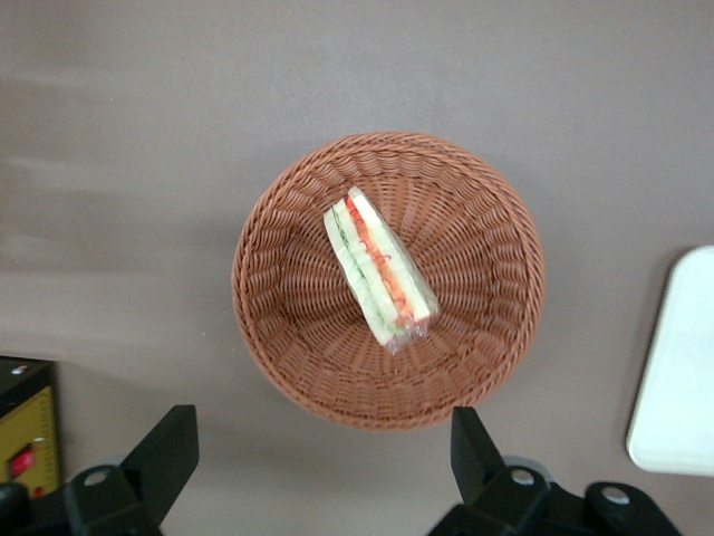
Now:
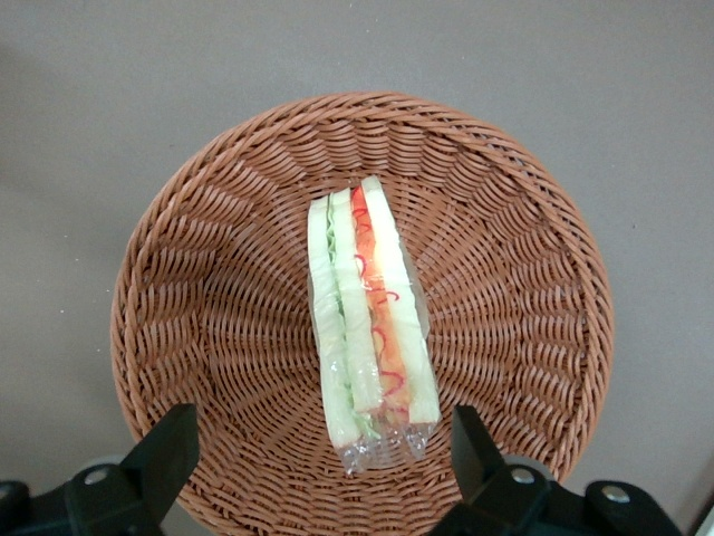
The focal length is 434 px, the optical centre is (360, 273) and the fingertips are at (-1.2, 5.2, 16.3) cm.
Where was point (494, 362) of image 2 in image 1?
[475, 268]
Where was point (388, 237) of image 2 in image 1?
[374, 223]
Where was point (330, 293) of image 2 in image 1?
[353, 267]
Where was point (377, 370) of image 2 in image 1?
[390, 300]
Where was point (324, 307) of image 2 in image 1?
[352, 277]
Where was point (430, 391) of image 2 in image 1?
[423, 301]
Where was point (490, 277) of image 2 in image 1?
[452, 216]
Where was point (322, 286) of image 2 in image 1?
[348, 265]
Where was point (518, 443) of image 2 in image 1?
[506, 313]
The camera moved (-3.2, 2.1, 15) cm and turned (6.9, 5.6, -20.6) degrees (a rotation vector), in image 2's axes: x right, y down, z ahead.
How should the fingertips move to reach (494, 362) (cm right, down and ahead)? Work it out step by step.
Match in image 1: (475, 268)
Lens distortion: small
Without the rotation = (475, 268) rotated by (-6.9, -5.6, 20.6) degrees = (418, 352)
Disparity in x = 418 - 494 = -76 px
Pixels from centre = 418 - 360 = 58 px
Depth = (focal length * move right - pixels from centre * move ahead) / disparity = (434 * (-3.2) - 58 * 15) / (-76) = (-1388.8 - 870) / (-76) = -2258.8 / (-76) = 29.7 cm
Right of the camera = (x - centre x) * depth / focal length = (494 - 360) * 29.7 / 434 = 9.2 cm
Down from the camera = (y - centre y) * depth / focal length = (362 - 273) * 29.7 / 434 = 6.1 cm
From the fingertips = (right, down, depth) - fingertips = (9.2, 6.1, 29.7) - (-1.2, 5.2, 16.3) = (10.4, 0.9, 13.4) cm
If I closed now, would that point be between the fingertips? no
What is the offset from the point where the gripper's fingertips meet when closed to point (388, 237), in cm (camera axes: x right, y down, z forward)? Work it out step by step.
Match in image 1: (374, 223)
Lens distortion: small
Without the rotation = (374, 223) rotated by (-6.9, -5.6, 20.6) degrees = (340, 275)
Disparity in x = 340 - 388 = -48 px
Pixels from centre = 340 - 360 = -20 px
Depth = (focal length * move right - pixels from centre * move ahead) / disparity = (434 * (-3.2) - (-20) * 15) / (-48) = (-1388.8 - (-300)) / (-48) = -1088.8 / (-48) = 22.7 cm
Right of the camera = (x - centre x) * depth / focal length = (388 - 360) * 22.7 / 434 = 1.5 cm
Down from the camera = (y - centre y) * depth / focal length = (237 - 273) * 22.7 / 434 = -1.9 cm
From the fingertips = (right, down, depth) - fingertips = (1.5, -1.9, 22.7) - (-1.2, 5.2, 16.3) = (2.7, -7.1, 6.4) cm
If I closed now, would that point be between the fingertips? no
